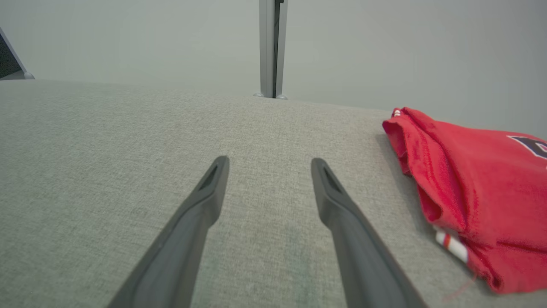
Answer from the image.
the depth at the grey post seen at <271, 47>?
The camera is 53.1 cm from the grey post seen at <271, 47>.
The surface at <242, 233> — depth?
It's about 13.3 cm away.
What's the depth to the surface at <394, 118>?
20.9 cm, roughly.
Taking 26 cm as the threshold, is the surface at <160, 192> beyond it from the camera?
no
